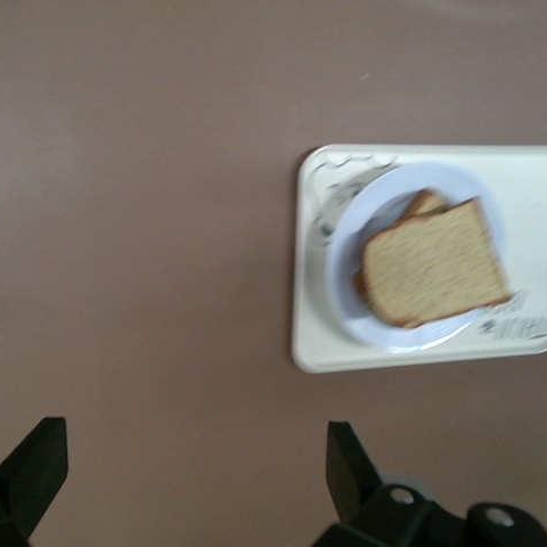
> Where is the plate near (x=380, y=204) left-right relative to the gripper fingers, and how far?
Something like 18.9 centimetres right.
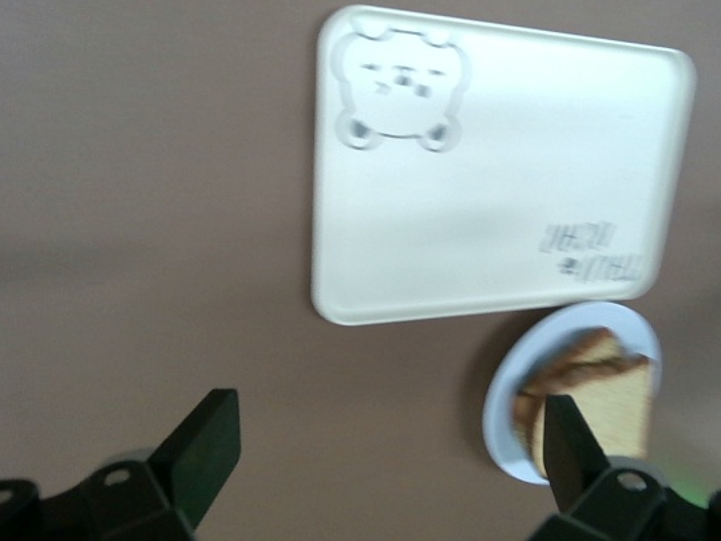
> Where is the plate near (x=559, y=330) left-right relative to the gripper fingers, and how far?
Something like 14.7 centimetres right.
